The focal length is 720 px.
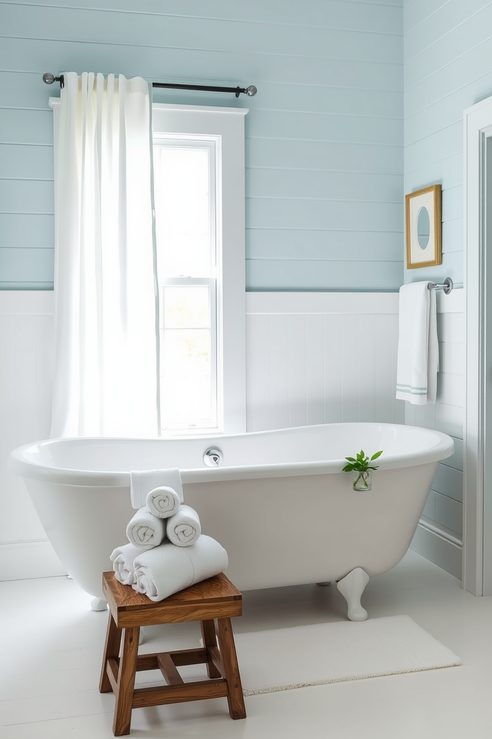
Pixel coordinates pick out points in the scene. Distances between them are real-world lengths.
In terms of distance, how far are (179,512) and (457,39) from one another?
2.46 metres

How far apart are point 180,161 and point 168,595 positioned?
2243 millimetres

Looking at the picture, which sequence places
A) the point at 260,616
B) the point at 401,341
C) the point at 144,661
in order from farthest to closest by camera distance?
the point at 401,341 > the point at 260,616 > the point at 144,661

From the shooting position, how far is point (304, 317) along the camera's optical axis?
3.68 m

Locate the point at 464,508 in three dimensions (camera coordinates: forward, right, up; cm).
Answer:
(317, 96, -61)

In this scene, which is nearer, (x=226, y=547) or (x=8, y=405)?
(x=226, y=547)

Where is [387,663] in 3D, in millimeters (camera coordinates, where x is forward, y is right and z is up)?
(2434, 474, -986)

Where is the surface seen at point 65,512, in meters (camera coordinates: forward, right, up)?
(2.50, -0.62, -0.49)

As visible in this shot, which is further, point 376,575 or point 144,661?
point 376,575

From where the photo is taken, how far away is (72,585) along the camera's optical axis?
3.24m

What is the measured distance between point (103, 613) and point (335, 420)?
1.51 m

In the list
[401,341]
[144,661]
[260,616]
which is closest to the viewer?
[144,661]

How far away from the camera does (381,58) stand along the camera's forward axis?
3730mm

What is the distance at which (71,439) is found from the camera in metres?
3.09

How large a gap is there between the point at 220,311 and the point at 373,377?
888mm

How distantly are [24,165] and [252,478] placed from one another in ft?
5.92

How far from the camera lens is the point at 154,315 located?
3292 millimetres

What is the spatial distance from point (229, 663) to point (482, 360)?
1681mm

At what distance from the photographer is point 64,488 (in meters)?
2.47

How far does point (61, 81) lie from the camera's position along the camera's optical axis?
3191 millimetres

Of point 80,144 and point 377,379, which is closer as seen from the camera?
point 80,144

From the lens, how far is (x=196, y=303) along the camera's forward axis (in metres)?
3.61

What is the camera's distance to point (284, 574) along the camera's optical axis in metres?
2.72
